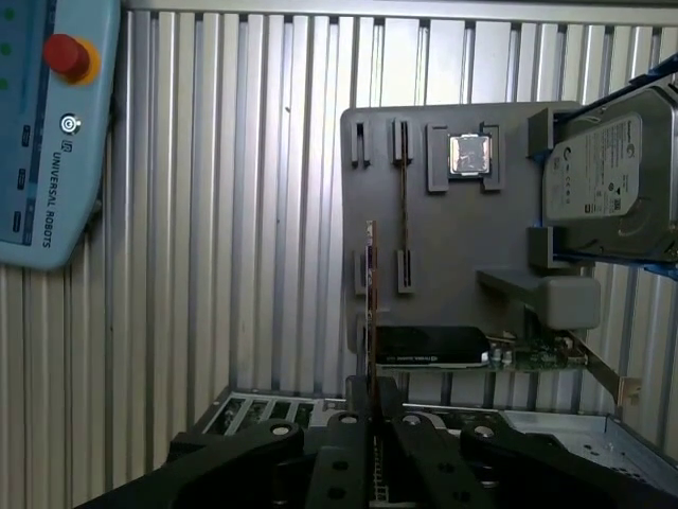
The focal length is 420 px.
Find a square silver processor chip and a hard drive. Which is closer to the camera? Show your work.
Square silver processor chip: at (469, 148), depth ≈ 34.4 cm
Hard drive: at (610, 179), depth ≈ 26.3 cm
Comparison: 26.3 < 34.4
Closer to the camera: hard drive
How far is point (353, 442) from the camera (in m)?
0.104
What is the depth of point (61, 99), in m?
0.333
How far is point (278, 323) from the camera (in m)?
0.380
